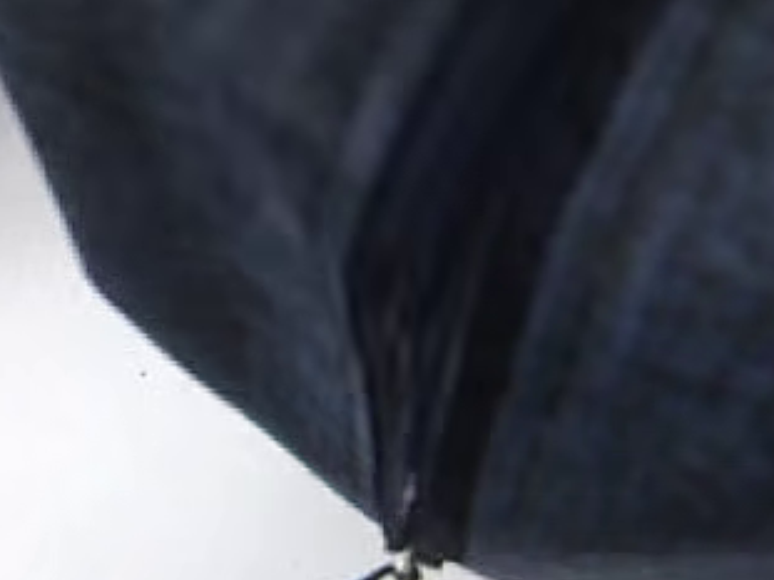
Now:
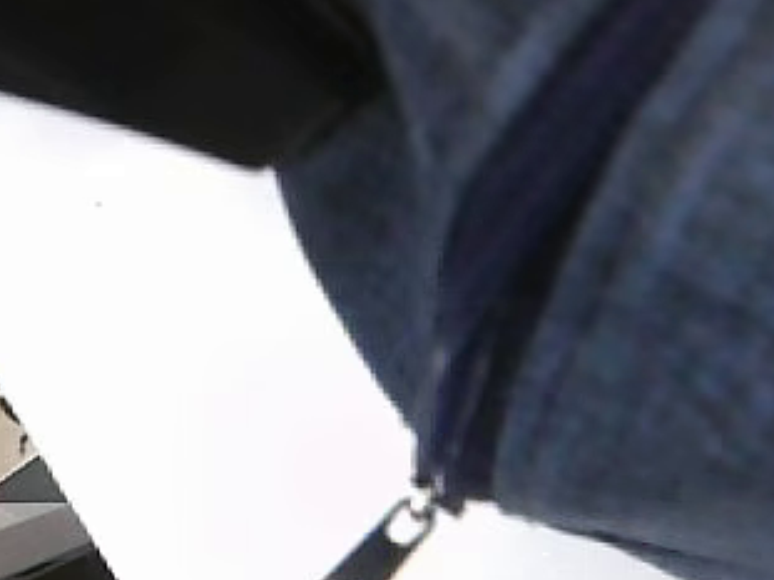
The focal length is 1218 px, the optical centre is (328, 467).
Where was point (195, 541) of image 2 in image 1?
out of view
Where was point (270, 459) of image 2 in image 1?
[126, 576]
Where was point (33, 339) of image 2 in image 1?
out of view
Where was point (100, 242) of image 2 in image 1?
out of view
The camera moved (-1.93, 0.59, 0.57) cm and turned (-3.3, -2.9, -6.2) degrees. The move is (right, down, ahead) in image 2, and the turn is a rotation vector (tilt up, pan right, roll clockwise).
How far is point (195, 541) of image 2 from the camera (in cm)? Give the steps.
Match in image 1: out of view, so can't triangulate
Depth ≈ 26.7 cm
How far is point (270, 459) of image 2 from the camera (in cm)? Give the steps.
Match in image 1: (126, 576)
Lens distortion: small
With the camera's turn undone = (126, 576) rotated by (3.3, 2.9, 6.2) degrees = (183, 486)
Parallax in x = 183 - 270 = -87 px
Pixels from centre = 183 - 328 = -145 px
Depth = (focal length × move right - pixels from centre × move ahead) / parallax = (1218 × (-1.93) - (-145) × 0.57) / (-87) = (-2350.74 - (-82.65)) / (-87) = -2268.09 / (-87) = 26.1 cm
